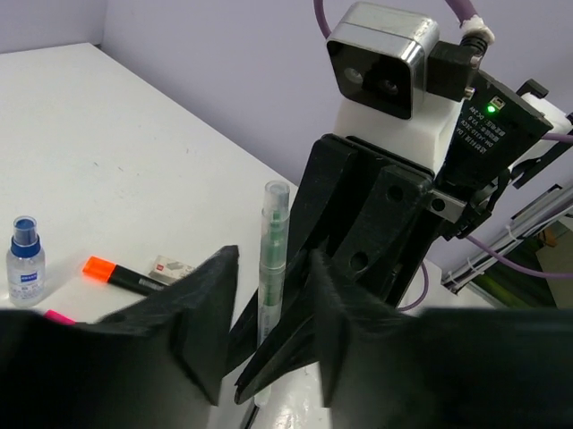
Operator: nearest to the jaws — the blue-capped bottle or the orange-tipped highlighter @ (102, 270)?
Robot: The blue-capped bottle
